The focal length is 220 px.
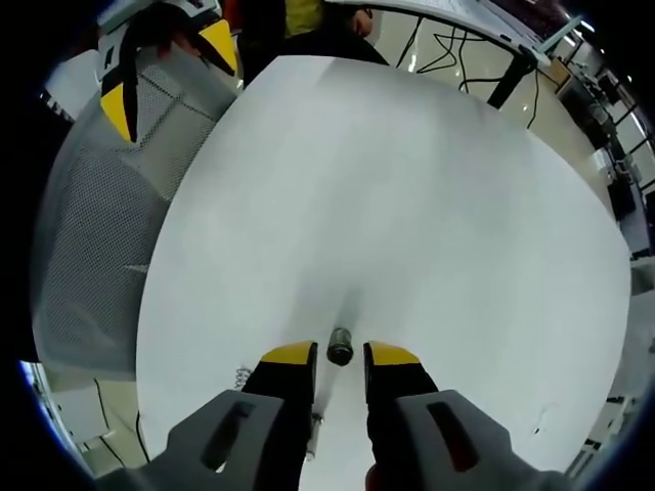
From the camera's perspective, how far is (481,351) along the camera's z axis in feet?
0.530

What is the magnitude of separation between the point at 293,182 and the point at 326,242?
69 millimetres

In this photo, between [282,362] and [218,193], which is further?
[218,193]

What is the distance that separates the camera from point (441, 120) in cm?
21.7

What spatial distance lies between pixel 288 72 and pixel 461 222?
12.53 inches

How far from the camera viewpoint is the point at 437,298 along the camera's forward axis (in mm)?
174

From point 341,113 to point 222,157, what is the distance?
147 mm

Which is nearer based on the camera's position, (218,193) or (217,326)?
(217,326)

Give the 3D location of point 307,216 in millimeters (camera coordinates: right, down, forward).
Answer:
(-25, -30, 191)

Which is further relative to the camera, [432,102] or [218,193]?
[432,102]

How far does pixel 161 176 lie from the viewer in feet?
0.690

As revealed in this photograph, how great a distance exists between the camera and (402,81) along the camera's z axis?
9.22 inches

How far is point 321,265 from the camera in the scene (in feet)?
0.595

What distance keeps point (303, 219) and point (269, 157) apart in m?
0.083

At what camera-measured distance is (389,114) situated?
21.7 cm

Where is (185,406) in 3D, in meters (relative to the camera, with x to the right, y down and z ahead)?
(-0.168, 0.175, 0.149)

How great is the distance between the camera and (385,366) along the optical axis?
0.080 m
